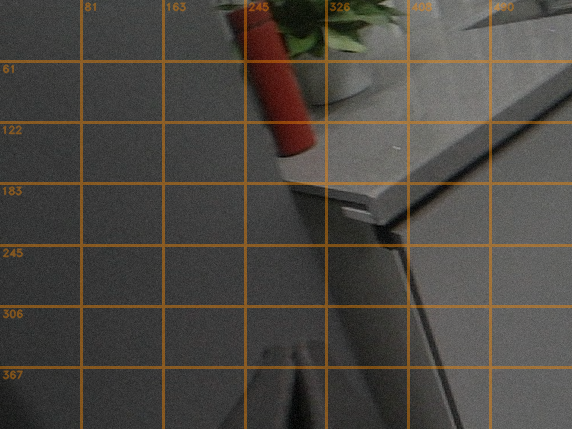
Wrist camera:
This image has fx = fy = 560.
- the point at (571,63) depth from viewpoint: 838 mm.
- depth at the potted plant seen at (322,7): 966 mm.
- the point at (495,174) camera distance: 793 mm.
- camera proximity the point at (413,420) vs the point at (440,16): The point at (413,420).
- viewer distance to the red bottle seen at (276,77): 865 mm.
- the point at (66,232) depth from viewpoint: 405 mm.
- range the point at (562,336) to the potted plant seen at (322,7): 697 mm.
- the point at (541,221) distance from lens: 875 mm.
